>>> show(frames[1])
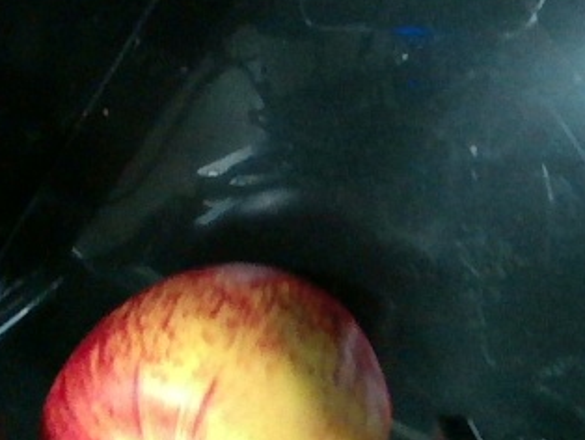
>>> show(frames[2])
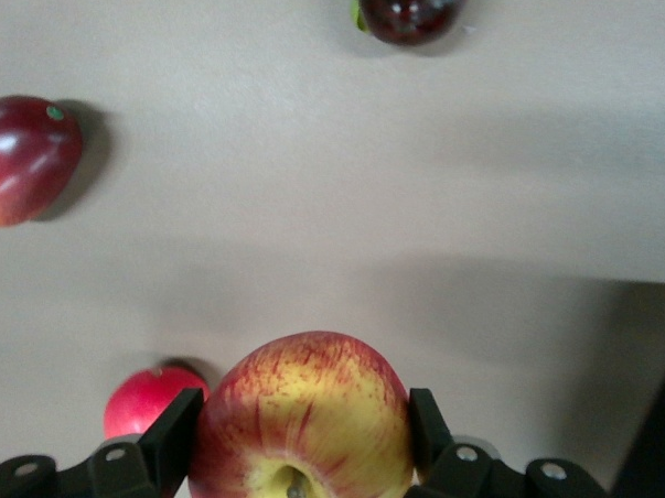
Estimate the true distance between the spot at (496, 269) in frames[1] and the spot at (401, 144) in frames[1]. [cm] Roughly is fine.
4 centimeters

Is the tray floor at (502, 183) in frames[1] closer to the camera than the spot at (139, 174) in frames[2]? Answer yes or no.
yes

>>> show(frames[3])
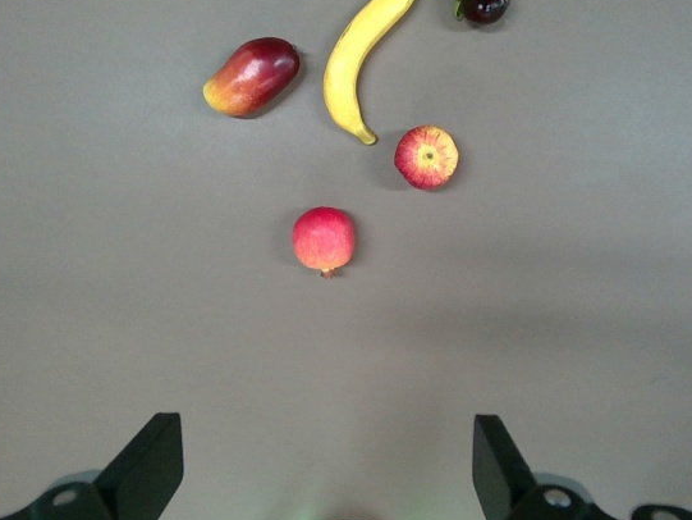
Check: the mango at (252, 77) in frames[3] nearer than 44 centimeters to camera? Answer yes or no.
no

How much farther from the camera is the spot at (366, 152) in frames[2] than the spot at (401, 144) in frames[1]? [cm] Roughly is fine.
10 centimeters

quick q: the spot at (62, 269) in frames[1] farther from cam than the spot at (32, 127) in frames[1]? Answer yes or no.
yes

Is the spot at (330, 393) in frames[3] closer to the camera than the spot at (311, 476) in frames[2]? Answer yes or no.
no

